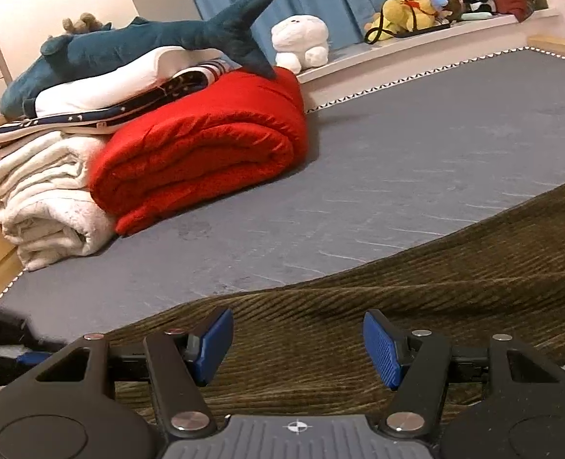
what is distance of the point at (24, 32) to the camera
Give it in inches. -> approximately 47.4 in
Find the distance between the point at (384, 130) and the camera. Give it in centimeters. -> approximately 79.8 cm
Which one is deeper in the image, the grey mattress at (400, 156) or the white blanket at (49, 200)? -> the white blanket
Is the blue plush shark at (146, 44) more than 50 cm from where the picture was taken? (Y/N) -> Y
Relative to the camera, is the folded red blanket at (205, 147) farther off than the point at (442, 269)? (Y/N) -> Y
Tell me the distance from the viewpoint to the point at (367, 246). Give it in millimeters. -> approximately 446 mm
